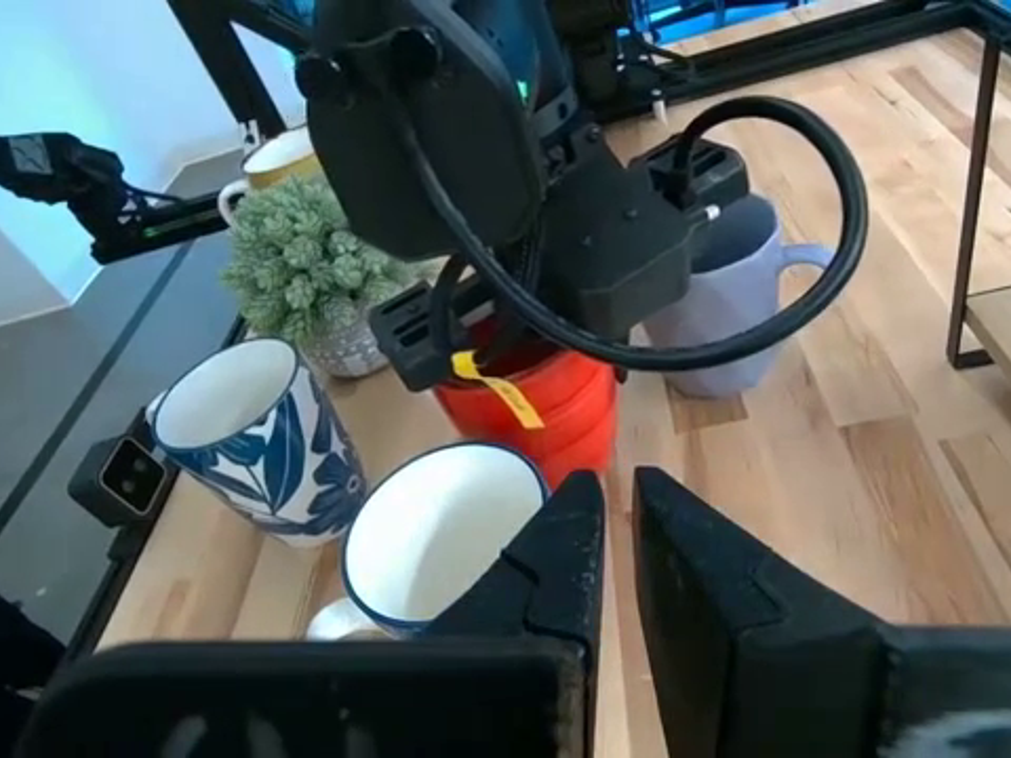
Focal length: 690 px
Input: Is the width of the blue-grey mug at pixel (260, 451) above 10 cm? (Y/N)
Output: N
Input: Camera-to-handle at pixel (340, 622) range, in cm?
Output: 25.8
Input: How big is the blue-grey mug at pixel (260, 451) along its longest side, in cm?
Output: 12.6
